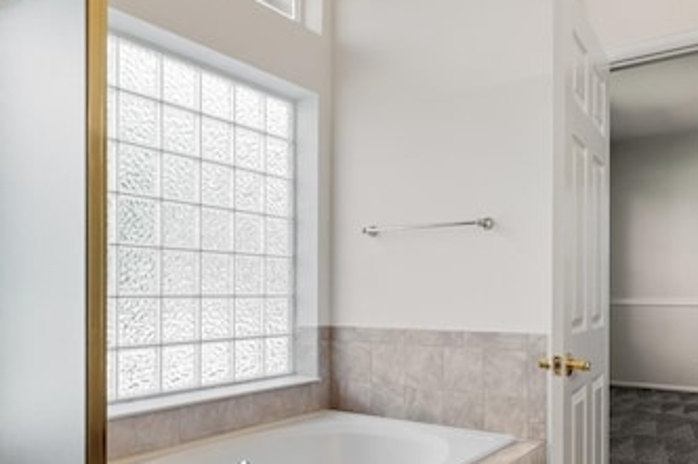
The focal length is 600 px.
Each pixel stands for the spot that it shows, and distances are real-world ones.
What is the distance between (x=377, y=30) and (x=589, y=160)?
1447 millimetres

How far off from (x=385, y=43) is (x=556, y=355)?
6.22 feet

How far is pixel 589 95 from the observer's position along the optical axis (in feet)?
6.91

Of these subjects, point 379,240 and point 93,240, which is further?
point 379,240

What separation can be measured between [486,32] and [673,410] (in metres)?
4.17

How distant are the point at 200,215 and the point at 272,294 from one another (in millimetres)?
573

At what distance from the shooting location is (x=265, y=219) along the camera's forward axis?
9.90 feet

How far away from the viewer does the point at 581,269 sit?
1929 millimetres

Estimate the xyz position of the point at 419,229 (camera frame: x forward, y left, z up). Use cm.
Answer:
(285, -33, 0)

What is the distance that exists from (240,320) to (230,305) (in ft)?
0.32

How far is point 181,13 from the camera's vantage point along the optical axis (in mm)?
2459

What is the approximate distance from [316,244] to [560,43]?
161 cm

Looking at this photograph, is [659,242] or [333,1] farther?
[659,242]

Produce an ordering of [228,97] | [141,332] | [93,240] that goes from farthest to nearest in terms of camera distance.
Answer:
[228,97], [141,332], [93,240]

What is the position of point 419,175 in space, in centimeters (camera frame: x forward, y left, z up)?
(288, -33, 25)

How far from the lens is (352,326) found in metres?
3.01

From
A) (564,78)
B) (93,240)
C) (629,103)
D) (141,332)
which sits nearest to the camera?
(93,240)

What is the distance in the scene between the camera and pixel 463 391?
2.62 m

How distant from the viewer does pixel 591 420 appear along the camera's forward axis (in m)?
2.00

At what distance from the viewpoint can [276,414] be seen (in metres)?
2.73

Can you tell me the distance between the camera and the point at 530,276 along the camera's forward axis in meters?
2.52

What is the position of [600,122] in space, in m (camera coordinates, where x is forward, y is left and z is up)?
(2.25, -0.92, 0.39)

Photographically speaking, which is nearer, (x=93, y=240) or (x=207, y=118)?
(x=93, y=240)
